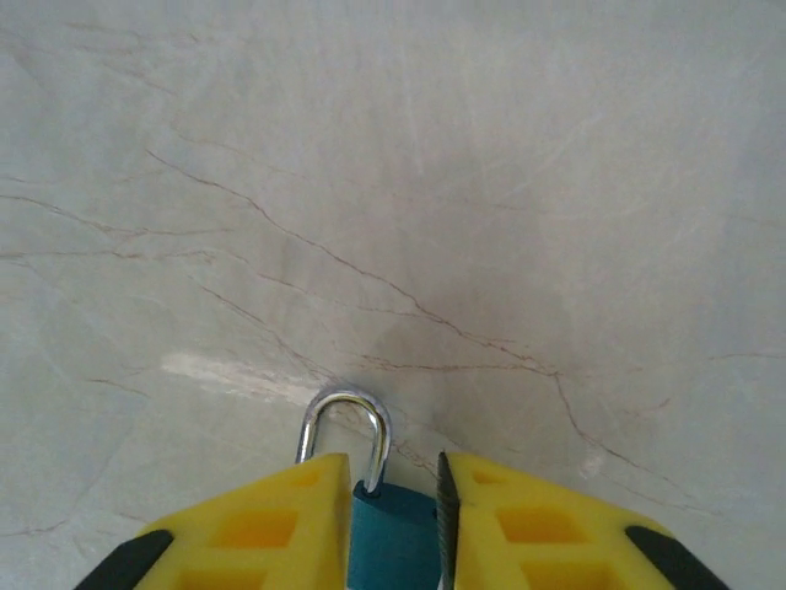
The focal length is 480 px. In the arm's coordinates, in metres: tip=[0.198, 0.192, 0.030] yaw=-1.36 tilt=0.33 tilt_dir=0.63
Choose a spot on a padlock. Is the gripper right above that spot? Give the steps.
Padlock: at (393, 541)
Going straight down, the gripper lands at: (407, 431)
Gap right in the picture ≈ -0.003 m
Gap up in the picture ≈ -0.022 m
Picture right, in the arm's axes = (cos(yaw), sin(yaw)) = (cos(-1.36), sin(-1.36)) = (0.209, -0.978)
Picture up, in the arm's axes = (-sin(yaw), cos(yaw)) = (0.978, 0.209)
Move = gap right × picture right + gap up × picture up = -0.003 × (0.209, -0.978) + (-0.022) × (0.978, 0.209) = (-0.022, -0.002) m
Target = tip + move = (0.198, 0.192) + (-0.022, -0.002) = (0.176, 0.190) m
Length of the move = √((-0.022)² + (-0.002)²) = 0.022 m
Lined up (within 0.02 m)? 0.022 ≥ 0.02, so no
